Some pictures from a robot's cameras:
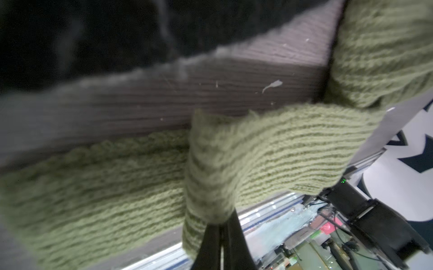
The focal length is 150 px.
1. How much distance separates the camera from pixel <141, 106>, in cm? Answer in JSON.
{"result_cm": 6.8}
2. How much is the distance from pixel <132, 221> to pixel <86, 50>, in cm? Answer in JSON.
{"result_cm": 8.8}
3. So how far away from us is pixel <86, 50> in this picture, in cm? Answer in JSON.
{"result_cm": 4.9}
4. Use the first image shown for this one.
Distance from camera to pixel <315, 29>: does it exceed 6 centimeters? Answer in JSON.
{"result": true}
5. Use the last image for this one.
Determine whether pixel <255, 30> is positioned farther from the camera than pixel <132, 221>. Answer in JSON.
{"result": false}
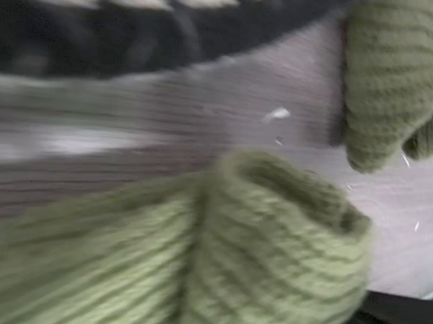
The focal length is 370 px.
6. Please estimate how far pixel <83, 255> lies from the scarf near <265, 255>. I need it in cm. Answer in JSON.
{"result_cm": 5.5}
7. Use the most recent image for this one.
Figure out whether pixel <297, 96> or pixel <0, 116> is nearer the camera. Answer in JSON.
{"result": "pixel <0, 116>"}
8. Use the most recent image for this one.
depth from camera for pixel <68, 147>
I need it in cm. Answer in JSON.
{"result_cm": 12.2}
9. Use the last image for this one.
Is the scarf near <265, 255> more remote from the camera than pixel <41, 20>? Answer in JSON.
{"result": true}
